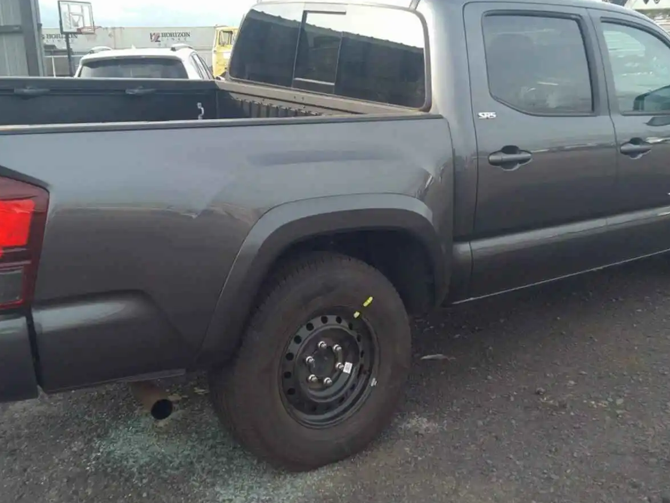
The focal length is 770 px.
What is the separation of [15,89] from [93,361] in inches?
82.5

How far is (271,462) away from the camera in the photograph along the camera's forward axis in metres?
3.01

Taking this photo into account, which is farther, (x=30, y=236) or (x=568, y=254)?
(x=568, y=254)

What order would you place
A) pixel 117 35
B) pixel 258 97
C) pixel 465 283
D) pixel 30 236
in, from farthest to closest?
pixel 117 35, pixel 258 97, pixel 465 283, pixel 30 236

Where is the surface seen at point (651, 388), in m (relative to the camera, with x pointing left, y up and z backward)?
(-1.56, -0.68, -3.82)

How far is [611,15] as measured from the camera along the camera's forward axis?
4203 millimetres

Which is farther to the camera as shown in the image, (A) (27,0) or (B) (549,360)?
(A) (27,0)

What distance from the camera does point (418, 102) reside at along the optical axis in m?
3.41

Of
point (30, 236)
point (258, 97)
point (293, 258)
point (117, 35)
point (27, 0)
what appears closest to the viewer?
point (30, 236)

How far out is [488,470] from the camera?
3.13 metres

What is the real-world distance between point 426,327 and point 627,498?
6.13 feet

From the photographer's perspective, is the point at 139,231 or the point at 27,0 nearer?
the point at 139,231

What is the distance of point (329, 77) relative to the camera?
12.9 ft

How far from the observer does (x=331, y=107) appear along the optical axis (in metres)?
3.82

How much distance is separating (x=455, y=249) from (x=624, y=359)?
138 centimetres

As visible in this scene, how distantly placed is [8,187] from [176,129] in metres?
0.56

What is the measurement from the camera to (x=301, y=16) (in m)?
4.17

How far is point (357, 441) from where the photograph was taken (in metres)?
3.19

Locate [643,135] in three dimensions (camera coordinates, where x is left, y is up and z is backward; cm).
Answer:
(-167, 63, -420)

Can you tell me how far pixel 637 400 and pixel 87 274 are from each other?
2.65 metres

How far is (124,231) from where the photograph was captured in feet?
7.95

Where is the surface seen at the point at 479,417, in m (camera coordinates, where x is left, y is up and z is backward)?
(-0.67, -0.76, -3.57)

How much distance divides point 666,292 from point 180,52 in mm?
5496
